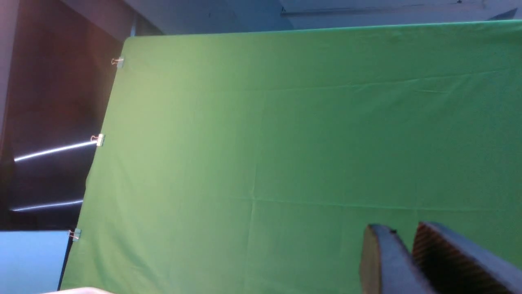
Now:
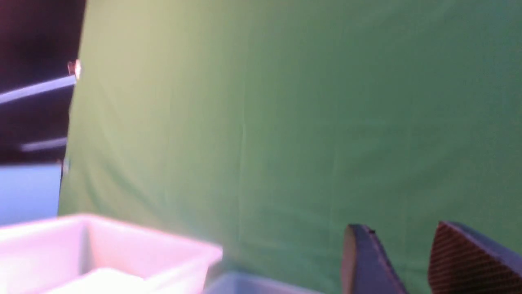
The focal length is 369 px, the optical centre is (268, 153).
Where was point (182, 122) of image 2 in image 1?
[194, 196]
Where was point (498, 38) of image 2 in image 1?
[495, 135]
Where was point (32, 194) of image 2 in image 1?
[37, 260]
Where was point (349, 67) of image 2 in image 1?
[355, 154]
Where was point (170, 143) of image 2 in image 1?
[181, 216]
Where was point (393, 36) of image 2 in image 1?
[397, 128]
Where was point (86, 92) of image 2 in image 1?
[105, 161]
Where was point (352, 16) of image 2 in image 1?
[358, 108]
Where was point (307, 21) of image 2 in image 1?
[317, 110]
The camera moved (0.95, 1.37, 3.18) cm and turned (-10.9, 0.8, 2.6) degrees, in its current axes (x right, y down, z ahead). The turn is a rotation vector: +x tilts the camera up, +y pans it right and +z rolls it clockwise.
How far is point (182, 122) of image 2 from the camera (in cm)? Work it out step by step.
In image 1: (194, 196)
Lens distortion: small
With the camera's turn undone = (194, 196) rotated by (10.9, -0.8, -2.6) degrees = (189, 129)
Disparity in x = 189 - 182 = 7 px, too small to triangulate
Estimated depth ~ 80.1 cm
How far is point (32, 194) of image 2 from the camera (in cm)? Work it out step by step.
In image 1: (37, 260)
Lens distortion: small
With the camera's turn undone = (37, 260) rotated by (10.9, -0.8, -2.6) degrees = (42, 198)
Disparity in x = 42 - 32 = 10 px
Pixels from centre = 42 - 268 = -226 px
Depth = (focal length * move right - pixels from centre * move ahead) / disparity = (369 * 0.95 - (-226) * 3.18) / 10 = (350.55 - (-718.68)) / 10 = 1069.23 / 10 = 106.9 cm
